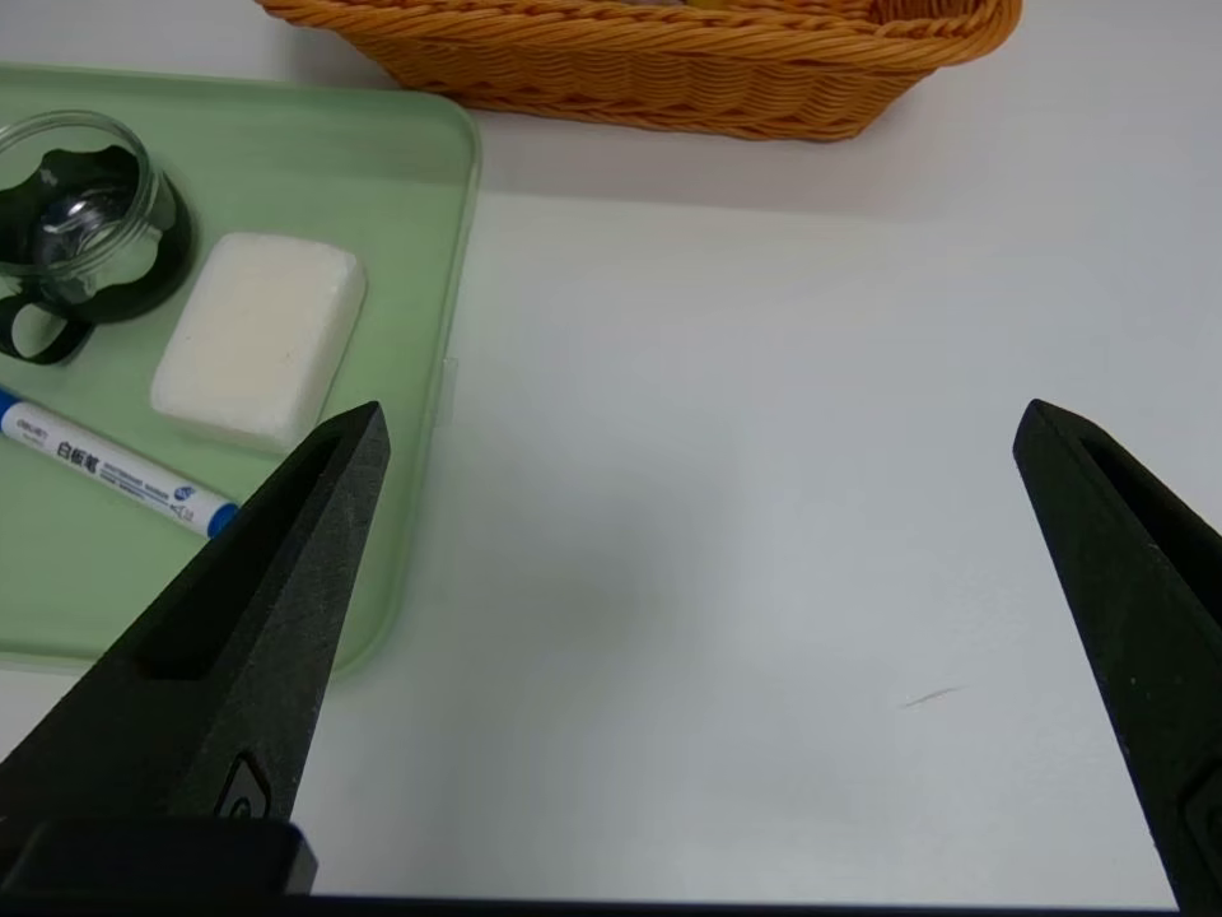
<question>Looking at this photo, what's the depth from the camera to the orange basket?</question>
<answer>32.0 cm</answer>
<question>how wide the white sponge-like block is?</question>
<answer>6.4 cm</answer>
